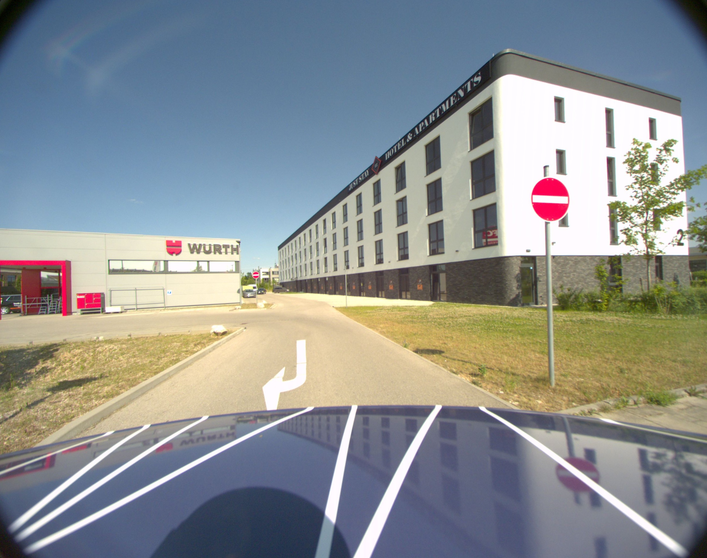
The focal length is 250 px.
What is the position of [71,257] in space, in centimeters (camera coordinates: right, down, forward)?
(-2267, -197, 1987)

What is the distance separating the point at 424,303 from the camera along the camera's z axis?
19.7 meters

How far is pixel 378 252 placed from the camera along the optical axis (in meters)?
27.1

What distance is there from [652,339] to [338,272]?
32.0 metres

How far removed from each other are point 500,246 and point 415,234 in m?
7.70

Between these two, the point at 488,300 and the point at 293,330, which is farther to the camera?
the point at 488,300

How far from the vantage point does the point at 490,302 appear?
49.1ft

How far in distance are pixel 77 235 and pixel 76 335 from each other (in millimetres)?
13824

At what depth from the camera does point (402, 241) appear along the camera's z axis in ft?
76.4

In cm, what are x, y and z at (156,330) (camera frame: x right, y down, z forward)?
(-978, 243, 1227)

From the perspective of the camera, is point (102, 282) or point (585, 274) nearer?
point (585, 274)

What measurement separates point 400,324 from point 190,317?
14.8m

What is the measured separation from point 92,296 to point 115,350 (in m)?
17.3

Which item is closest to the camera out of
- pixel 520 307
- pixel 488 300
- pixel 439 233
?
pixel 520 307

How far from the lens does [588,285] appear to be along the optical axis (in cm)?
1537

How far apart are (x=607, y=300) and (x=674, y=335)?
424 cm

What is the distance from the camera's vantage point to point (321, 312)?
16.4m

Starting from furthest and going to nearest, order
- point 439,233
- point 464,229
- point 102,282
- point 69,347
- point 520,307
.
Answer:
point 102,282 → point 439,233 → point 464,229 → point 520,307 → point 69,347

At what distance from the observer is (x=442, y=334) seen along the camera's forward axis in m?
7.49

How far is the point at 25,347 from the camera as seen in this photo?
367 inches

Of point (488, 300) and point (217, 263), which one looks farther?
point (217, 263)

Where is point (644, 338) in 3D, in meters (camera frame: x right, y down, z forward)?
(7.00, 1.37, 6.01)

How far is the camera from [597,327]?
7.48 metres
